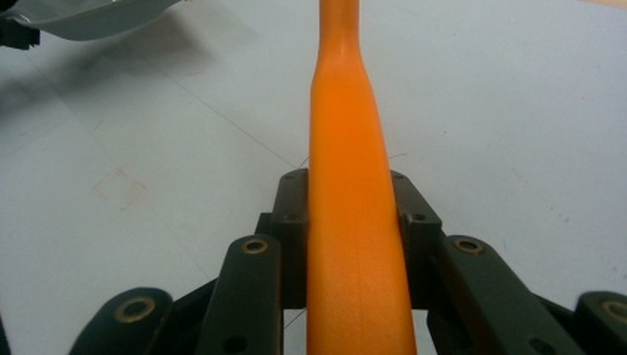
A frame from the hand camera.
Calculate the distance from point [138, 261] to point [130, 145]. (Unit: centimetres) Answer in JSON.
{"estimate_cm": 11.6}
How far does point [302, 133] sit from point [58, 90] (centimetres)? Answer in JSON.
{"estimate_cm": 29.3}
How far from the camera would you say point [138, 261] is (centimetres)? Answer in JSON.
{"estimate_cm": 21.0}
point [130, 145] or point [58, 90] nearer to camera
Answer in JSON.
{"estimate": "point [130, 145]"}
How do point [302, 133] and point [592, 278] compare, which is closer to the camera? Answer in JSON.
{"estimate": "point [592, 278]"}
